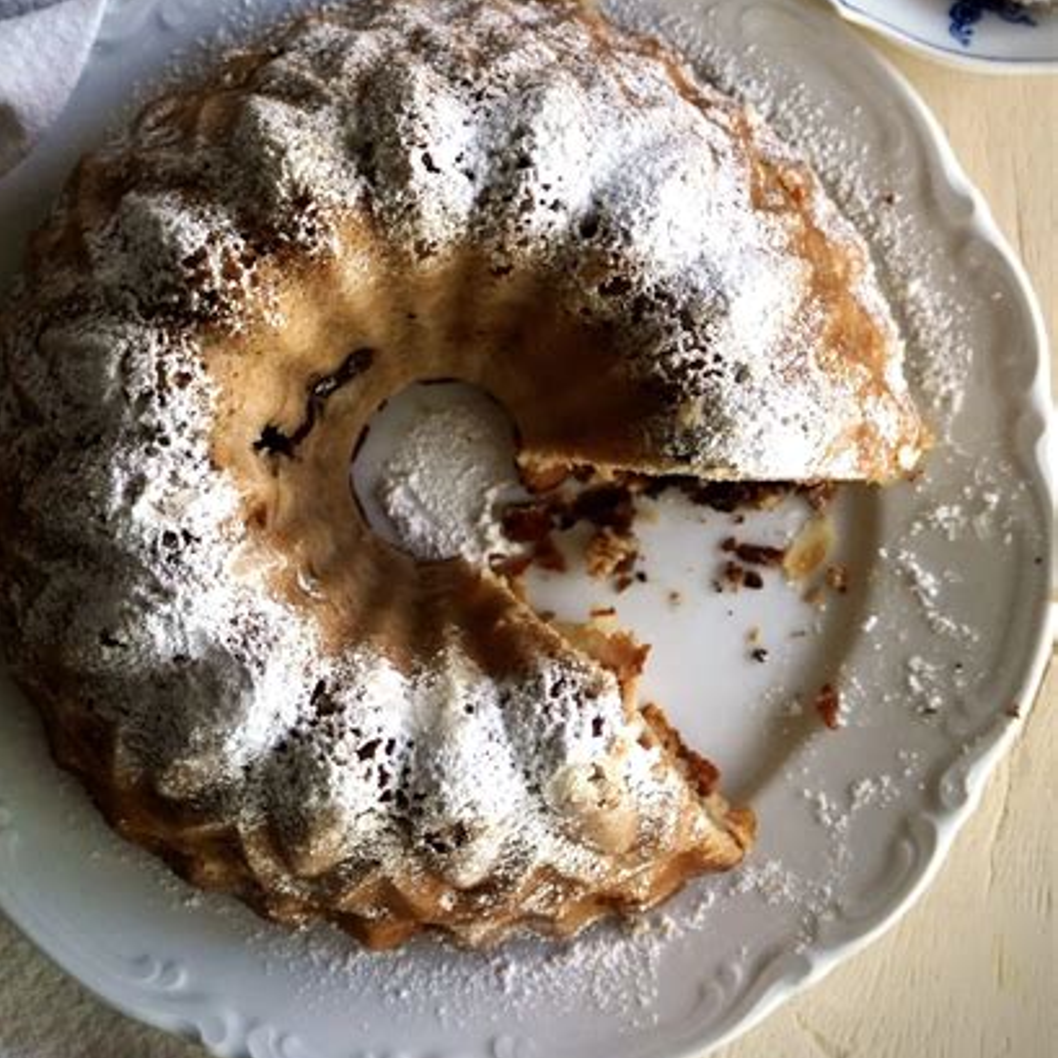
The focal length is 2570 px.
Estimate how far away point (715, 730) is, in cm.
69.9
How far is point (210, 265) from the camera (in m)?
0.62
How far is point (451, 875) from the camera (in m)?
0.64
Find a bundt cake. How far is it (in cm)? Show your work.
Pixel: (275, 397)
Edge pixels: (205, 885), (601, 16)
Span in the image = √((601 - 205)² + (885 - 16)²) = 955 px
Physical span ≈ 23.5 cm
Depth = focal length × physical span / span in the image = 2570 × 23.5 / 955 = 63.2 cm
